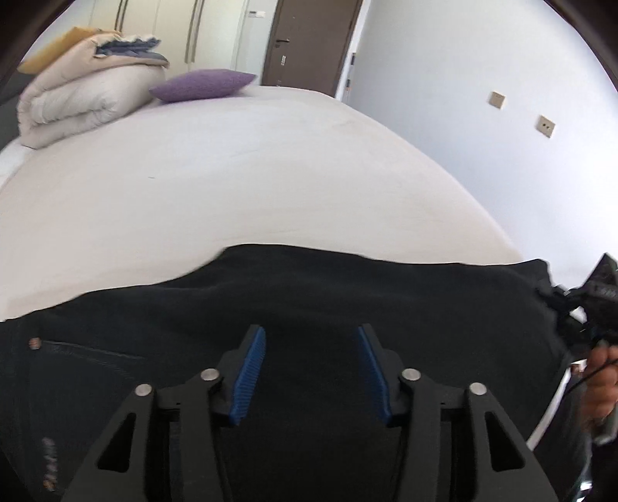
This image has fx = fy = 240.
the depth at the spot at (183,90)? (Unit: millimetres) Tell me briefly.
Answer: 611 mm or so.
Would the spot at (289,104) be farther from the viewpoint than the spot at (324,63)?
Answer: nope
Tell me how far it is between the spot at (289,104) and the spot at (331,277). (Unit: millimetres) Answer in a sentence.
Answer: They're about 770 mm apart.
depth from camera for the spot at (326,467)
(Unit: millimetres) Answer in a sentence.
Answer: I'd estimate 97 mm.
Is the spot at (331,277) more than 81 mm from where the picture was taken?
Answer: yep
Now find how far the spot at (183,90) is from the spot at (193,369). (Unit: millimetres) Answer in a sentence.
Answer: My estimate is 955 mm.
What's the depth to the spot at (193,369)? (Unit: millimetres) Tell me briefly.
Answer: Maybe 118 mm.
